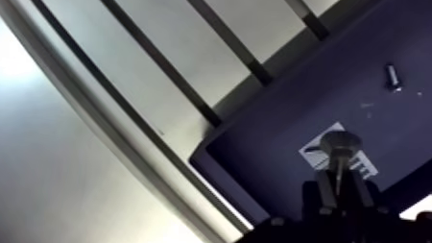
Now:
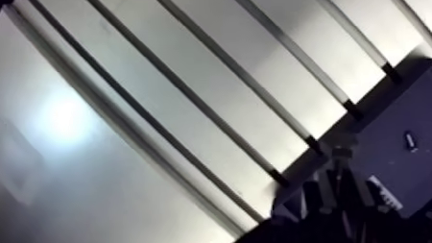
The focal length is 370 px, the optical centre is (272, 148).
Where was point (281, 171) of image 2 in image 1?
[213, 105]
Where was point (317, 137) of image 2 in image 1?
[262, 61]
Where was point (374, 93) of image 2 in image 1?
[348, 6]
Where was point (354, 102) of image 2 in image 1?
[317, 14]
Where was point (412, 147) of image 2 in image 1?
[395, 85]
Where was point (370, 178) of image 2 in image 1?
[333, 125]
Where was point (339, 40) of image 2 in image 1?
out of view
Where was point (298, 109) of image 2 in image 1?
[238, 20]
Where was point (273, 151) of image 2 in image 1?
[202, 76]
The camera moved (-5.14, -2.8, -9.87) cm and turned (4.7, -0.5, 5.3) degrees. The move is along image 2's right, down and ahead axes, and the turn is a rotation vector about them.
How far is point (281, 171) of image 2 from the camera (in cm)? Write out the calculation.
Match in image 1: (213, 105)
Lens distortion: small
Without the rotation = (213, 105) rotated by (-4.7, 0.5, -5.3) degrees = (214, 141)
Shift in x = 214 - 281 = -67 px
Pixels from centre = 214 - 272 = -58 px
Depth = (focal length * move right - pixels from centre * move ahead) / shift = (370 * (-5.14) - (-58) * (-9.87)) / (-67) = (-1901.8 - 572.46) / (-67) = -2474.26 / (-67) = 36.9 cm
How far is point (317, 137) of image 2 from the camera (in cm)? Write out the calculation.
Match in image 1: (262, 61)
Lens distortion: small
Without the rotation = (262, 61) rotated by (-4.7, 0.5, -5.3) degrees = (259, 94)
Shift in x = 259 - 317 = -58 px
Pixels from centre = 259 - 272 = -13 px
Depth = (focal length * move right - pixels from centre * move ahead) / shift = (370 * (-5.14) - (-13) * (-9.87)) / (-58) = (-1901.8 - 128.31) / (-58) = -2030.11 / (-58) = 35.0 cm
